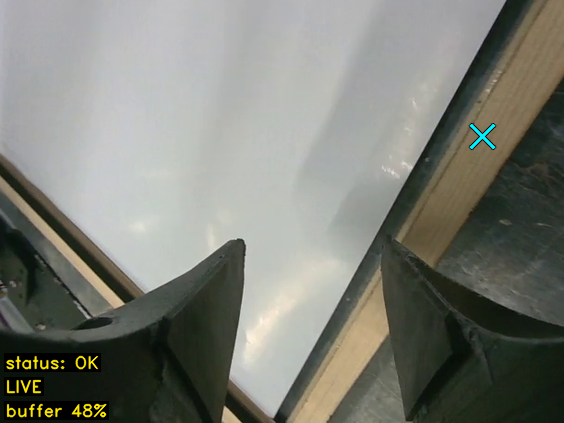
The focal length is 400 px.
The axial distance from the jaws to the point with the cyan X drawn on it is 2 centimeters.
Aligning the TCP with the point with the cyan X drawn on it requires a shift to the right.
